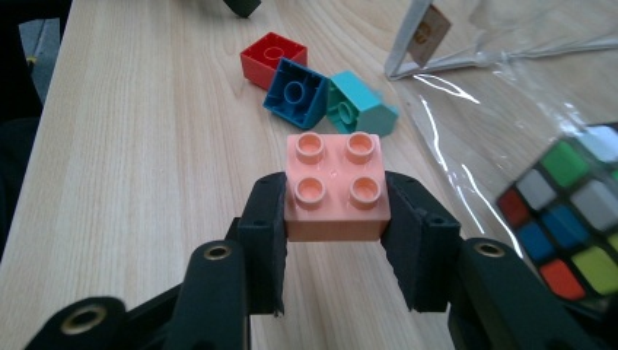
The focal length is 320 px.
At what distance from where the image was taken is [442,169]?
17.9 cm

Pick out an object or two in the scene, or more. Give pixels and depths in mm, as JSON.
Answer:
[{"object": "colour cube", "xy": [576, 219], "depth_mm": 122}, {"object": "pink block", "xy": [335, 187], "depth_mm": 101}]

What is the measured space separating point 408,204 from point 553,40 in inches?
10.43

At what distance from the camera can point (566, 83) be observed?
0.221 meters

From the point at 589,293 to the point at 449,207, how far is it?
0.063m

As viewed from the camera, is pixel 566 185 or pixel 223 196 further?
pixel 223 196

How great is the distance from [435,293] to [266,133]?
14.1 cm

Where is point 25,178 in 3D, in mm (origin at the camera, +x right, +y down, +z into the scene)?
(-156, 2, 174)

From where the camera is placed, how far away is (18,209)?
0.164m

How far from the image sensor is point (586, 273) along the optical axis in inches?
4.83

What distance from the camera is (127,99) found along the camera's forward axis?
0.688ft

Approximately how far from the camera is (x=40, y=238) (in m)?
0.154

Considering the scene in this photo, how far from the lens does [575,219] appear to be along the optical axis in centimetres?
12.3

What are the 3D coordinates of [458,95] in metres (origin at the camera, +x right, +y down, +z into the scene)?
(0.102, -0.054, 0.214)

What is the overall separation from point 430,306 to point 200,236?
0.114 m

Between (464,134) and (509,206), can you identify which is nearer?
(509,206)

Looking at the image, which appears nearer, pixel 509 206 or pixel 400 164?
pixel 509 206

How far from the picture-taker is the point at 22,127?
0.263 m
